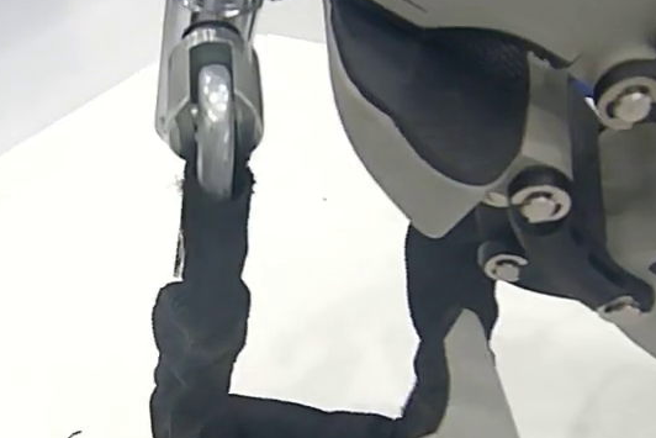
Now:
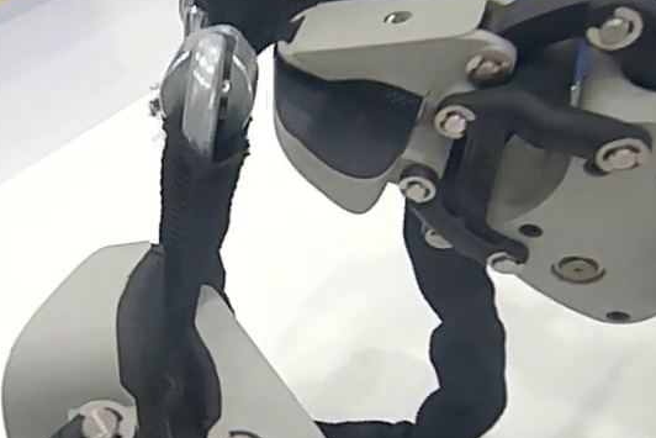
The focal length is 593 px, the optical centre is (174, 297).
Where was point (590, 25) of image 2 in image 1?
moved
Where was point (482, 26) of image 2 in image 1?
moved
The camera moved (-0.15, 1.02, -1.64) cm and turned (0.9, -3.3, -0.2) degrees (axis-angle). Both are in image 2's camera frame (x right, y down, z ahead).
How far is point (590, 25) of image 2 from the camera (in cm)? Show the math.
In image 1: it moved, so can't triangulate
Estimated depth ≈ 11.1 cm
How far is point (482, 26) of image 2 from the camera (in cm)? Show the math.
In image 1: it moved, so can't triangulate
Estimated depth ≈ 12.6 cm
